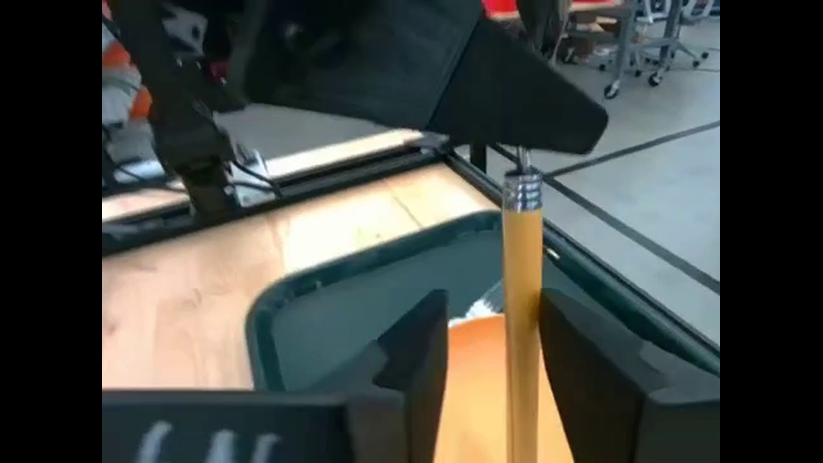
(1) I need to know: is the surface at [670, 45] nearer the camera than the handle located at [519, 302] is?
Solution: No.
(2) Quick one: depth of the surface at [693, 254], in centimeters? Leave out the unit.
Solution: 178
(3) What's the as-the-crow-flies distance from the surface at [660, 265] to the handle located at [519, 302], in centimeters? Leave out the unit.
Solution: 196
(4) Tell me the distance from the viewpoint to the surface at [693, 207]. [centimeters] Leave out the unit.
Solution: 209
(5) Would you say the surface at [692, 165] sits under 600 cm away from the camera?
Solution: Yes.
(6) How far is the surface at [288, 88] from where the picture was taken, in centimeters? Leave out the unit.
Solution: 10
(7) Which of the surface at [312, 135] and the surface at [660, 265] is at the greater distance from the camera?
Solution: surface at [312, 135]
